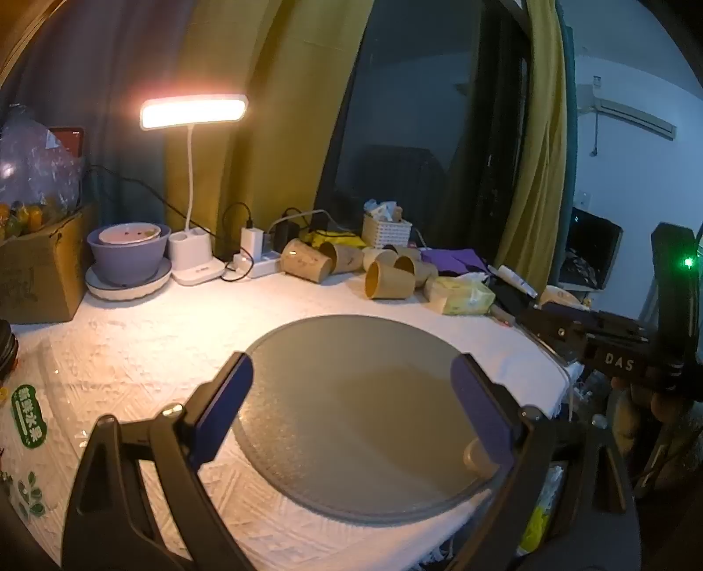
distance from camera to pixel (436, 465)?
approx. 0.194 m
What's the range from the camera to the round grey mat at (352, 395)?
approx. 0.269 m
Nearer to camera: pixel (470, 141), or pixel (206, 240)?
pixel (206, 240)
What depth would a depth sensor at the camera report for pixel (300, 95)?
approx. 0.439 m
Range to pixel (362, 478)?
approx. 0.179 m
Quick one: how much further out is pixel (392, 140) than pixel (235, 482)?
approx. 0.601 m
